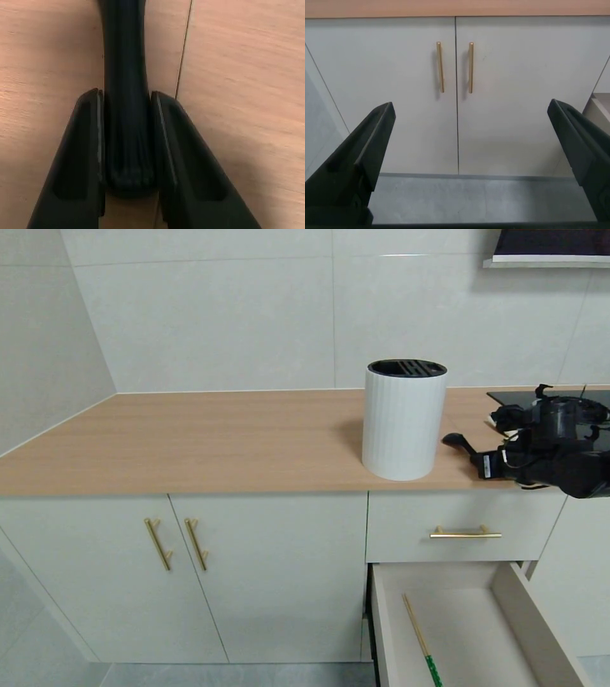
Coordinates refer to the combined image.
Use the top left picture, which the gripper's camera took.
Is the spot at pixel (254, 192) farther from the camera than the spot at pixel (237, 19)? Reply YES or NO.
NO.
what's the real distance the spot at pixel (141, 9) to the spot at pixel (293, 173)
Roughly 3.6 inches.
Can you measure the spot at pixel (226, 68) to the spot at pixel (140, 204)?
Roughly 2.8 inches.
how far is it the spot at pixel (237, 19) to the spot at pixel (254, 192)
Roughly 3.1 inches.
